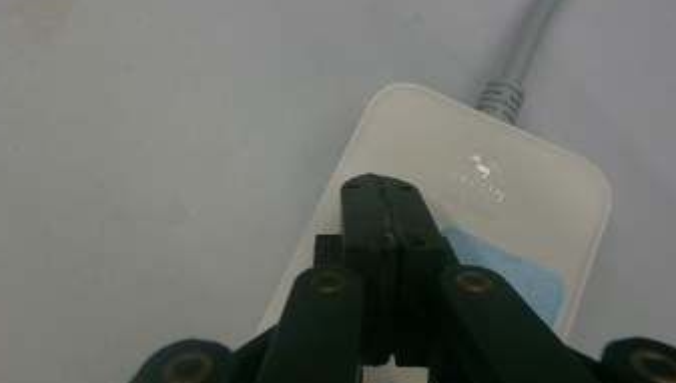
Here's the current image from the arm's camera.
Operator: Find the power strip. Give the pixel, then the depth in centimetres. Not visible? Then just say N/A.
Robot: (514,179), 11 centimeters
